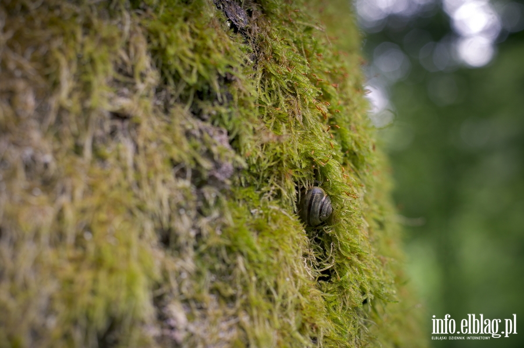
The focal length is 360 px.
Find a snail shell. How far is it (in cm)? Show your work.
Position in the image: (315, 207)
Edge pixels: (311, 225), (319, 187)
Size in the image = √((319 − 311)² + (225 − 187)²) = 39 px
True size ≈ 1.9 cm
Depth = focal length × true size / size in the image = 360 × 1.9 / 39 = 17.5 cm
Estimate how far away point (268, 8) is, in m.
0.19
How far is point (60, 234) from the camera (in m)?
0.12
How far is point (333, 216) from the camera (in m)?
0.18
